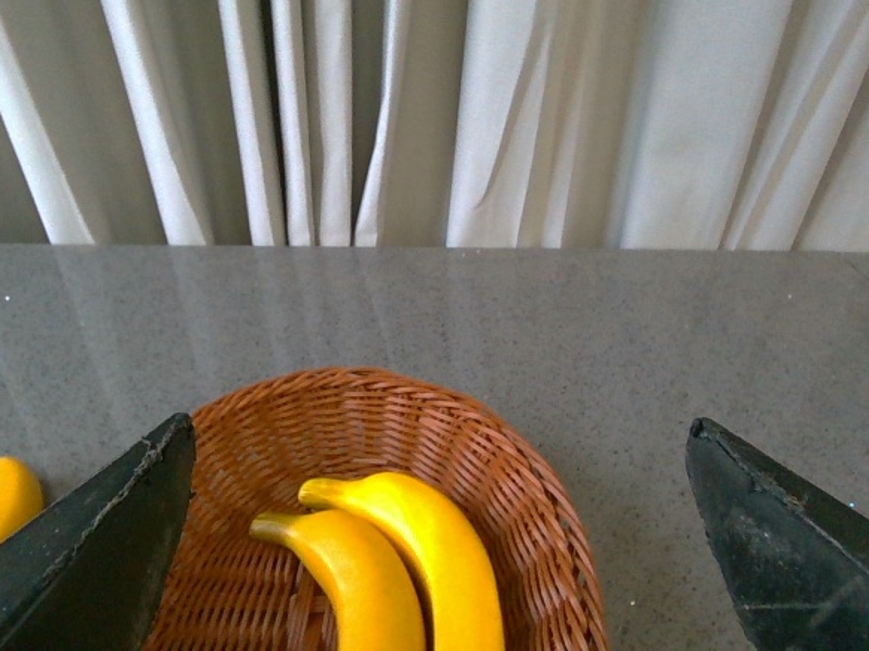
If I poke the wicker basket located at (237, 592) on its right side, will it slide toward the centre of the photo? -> No
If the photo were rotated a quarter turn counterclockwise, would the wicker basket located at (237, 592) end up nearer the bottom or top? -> Bottom
